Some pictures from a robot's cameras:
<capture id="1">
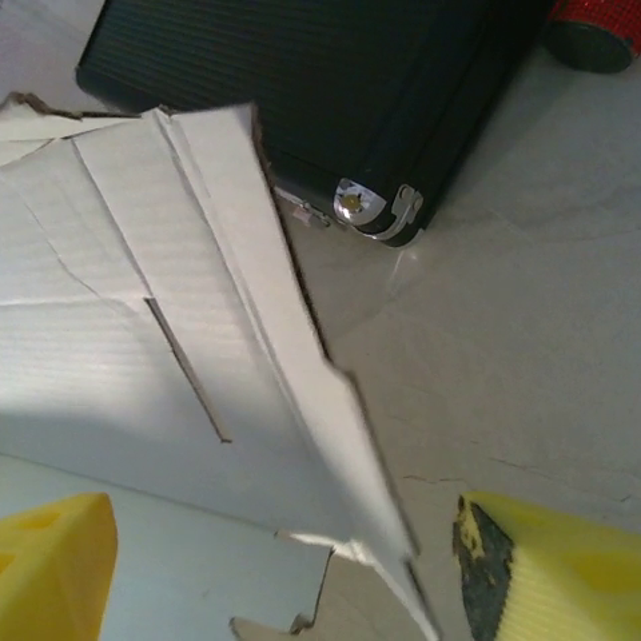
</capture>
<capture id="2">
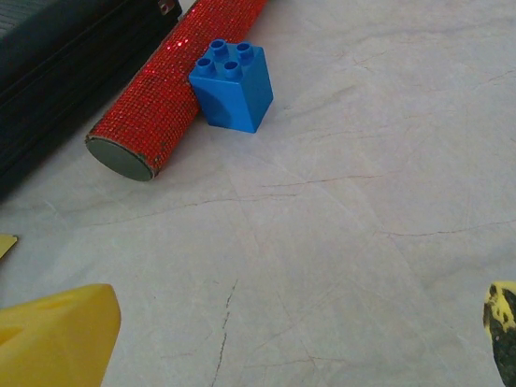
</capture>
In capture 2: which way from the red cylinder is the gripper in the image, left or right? Right.
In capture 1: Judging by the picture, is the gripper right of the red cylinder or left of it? Left.
